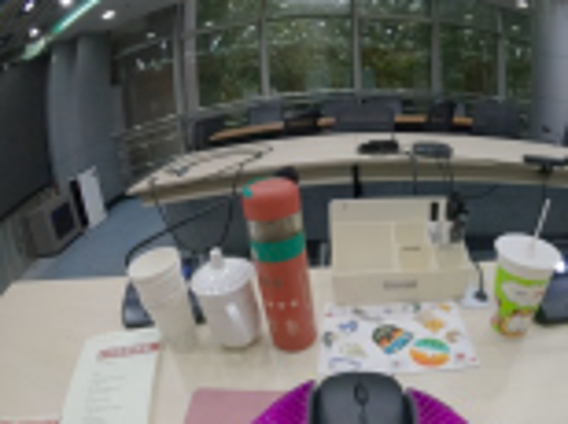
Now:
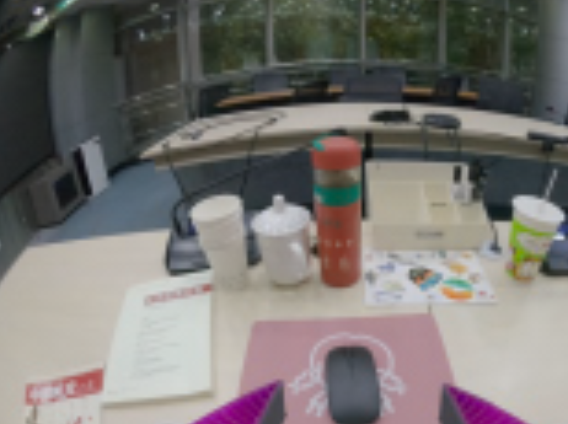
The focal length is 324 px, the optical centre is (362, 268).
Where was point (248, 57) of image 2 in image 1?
[248, 88]
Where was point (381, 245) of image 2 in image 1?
[344, 299]
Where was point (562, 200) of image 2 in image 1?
[561, 228]
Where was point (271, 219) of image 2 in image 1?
[208, 275]
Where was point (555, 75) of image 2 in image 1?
[550, 95]
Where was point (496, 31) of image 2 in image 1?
[490, 53]
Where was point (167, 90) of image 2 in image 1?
[163, 122]
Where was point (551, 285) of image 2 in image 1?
[546, 338]
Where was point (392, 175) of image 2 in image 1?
[360, 215]
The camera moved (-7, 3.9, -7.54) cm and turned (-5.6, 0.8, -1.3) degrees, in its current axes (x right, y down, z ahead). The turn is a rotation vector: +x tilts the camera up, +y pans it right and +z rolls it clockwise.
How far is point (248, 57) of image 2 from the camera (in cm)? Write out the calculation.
In image 1: (248, 88)
Lens distortion: too large to triangulate
Depth ≈ 379.9 cm
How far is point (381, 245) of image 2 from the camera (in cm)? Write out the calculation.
In image 1: (344, 299)
Lens distortion: small
With the camera's turn undone = (344, 299) rotated by (5.6, -0.8, 1.3) degrees = (339, 267)
Parallax in x = 339 − 381 = -42 px
Pixels from centre = 339 − 362 = -23 px
Depth = (focal length × move right − pixels from centre × move ahead) / parallax = (324 × (-7) − (-23) × (-7.54)) / (-42) = (-2268 − 173.42) / (-42) = -2441.42 / (-42) = 58.1 cm
